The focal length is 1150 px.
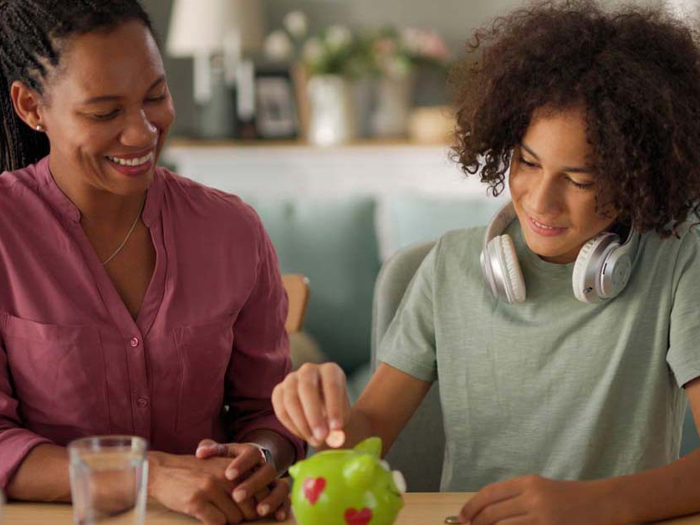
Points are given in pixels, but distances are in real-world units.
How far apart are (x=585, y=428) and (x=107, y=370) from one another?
57 cm

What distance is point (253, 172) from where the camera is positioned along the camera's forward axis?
536cm

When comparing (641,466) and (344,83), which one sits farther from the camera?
(344,83)

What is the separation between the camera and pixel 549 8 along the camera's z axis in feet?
4.65

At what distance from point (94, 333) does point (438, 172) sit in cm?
410

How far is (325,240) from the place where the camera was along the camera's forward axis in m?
3.57

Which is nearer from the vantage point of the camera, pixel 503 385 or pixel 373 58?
pixel 503 385

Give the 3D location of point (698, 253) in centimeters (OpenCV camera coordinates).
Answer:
(41, -1, 133)

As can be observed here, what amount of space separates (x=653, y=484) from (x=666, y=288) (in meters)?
0.31

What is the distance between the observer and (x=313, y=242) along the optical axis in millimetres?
3558

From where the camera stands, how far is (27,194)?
1.40 metres

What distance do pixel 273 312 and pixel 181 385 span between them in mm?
165

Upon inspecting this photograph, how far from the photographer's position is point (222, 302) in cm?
143

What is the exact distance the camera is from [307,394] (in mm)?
1094

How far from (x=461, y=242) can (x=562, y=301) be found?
0.53 feet

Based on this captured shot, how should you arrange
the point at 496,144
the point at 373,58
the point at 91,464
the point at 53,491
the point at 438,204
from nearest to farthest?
the point at 91,464 → the point at 53,491 → the point at 496,144 → the point at 438,204 → the point at 373,58

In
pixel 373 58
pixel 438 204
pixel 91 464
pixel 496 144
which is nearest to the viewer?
pixel 91 464

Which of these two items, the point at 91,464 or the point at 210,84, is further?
the point at 210,84

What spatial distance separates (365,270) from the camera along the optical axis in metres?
3.56

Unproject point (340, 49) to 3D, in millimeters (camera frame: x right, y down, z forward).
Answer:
(-42, -971, 5246)

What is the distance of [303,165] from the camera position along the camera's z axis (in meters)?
5.36

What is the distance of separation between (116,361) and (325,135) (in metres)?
4.10

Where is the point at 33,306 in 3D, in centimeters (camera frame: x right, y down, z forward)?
(-37, 5, 134)
